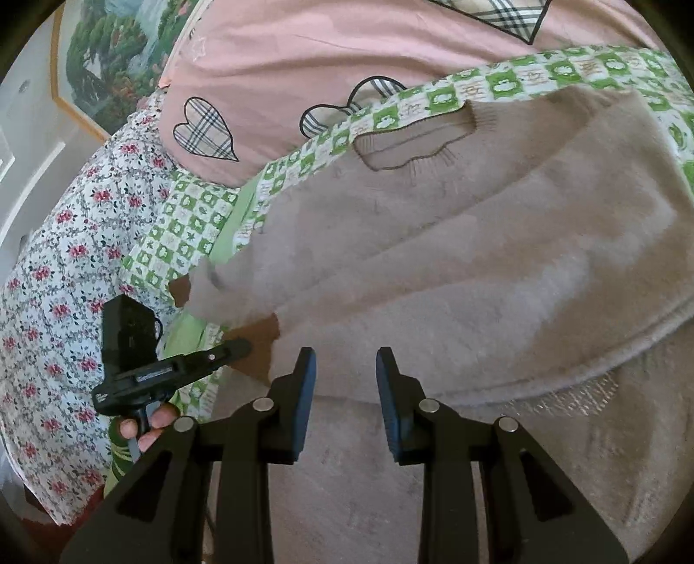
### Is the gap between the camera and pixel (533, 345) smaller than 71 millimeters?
nope

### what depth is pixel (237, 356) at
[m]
0.243 meters

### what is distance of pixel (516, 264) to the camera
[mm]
140 millimeters

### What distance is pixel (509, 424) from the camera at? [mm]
64 millimeters

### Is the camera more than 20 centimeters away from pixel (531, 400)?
nope

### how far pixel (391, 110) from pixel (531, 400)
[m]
0.353 meters

